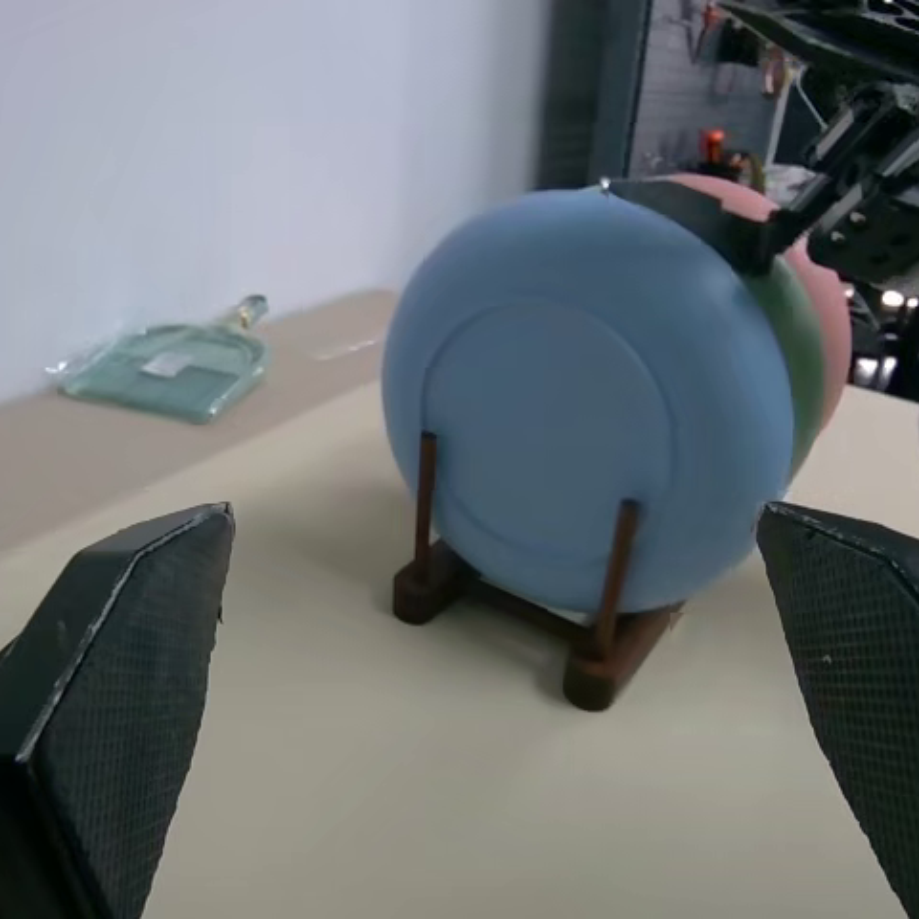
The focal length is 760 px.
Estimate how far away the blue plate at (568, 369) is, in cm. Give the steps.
Physical span: about 17.9 cm
Opposite edges: (476, 220), (702, 587)
Span in the image = sqrt((702 - 476)^2 + (587 - 220)^2) = 431 px
Distance from the camera = focal length * physical span / span in the image = 760 * 17.9 / 431 = 31.6 cm
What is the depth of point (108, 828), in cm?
6.5
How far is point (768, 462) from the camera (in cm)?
28.0
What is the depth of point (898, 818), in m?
0.072
